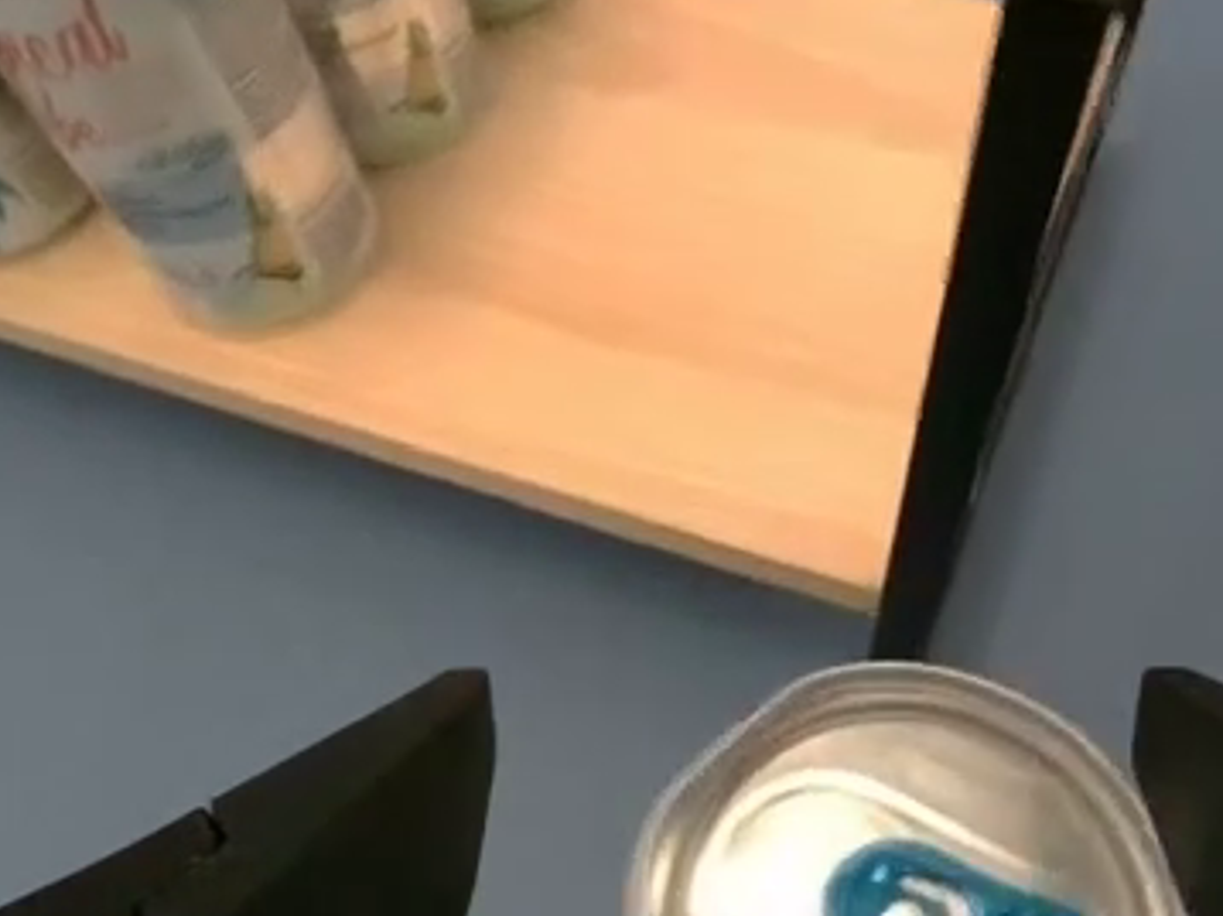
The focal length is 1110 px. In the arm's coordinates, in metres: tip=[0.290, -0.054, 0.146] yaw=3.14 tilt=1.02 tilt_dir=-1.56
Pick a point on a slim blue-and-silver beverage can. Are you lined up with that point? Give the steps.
Slim blue-and-silver beverage can: at (907, 904)
Spot straight below the gripper: (807, 809)
Offset right in the picture ≈ 0.010 m
Offset up in the picture ≈ -0.011 m
Picture right, in the arm's axes = (cos(yaw), sin(yaw)) = (cos(3.14), sin(3.14)) = (-1.000, 0.002)
Picture up, in the arm's axes = (-sin(yaw), cos(yaw)) = (-0.002, -1.000)
Move = offset right × picture right + offset up × picture up = 0.010 × (-1.000, 0.002) + (-0.011) × (-0.002, -1.000) = (-0.010, 0.011) m
Target = tip + move = (0.290, -0.054) + (-0.010, 0.011) = (0.280, -0.043) m
Distance to move = √((-0.010)² + 0.011²) = 0.015 m
Lined up (within 0.02 m)? 0.015 < 0.02, so yes
